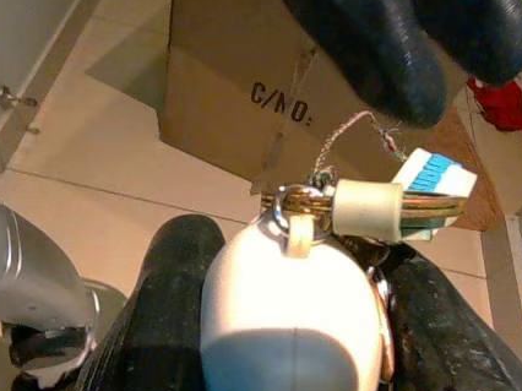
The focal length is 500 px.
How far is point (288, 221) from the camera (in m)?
0.072
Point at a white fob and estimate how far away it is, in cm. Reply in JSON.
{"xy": [292, 346], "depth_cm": 6.2}
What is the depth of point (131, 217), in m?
0.961
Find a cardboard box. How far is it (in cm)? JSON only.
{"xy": [256, 99], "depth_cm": 89.3}
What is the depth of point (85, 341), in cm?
48.0
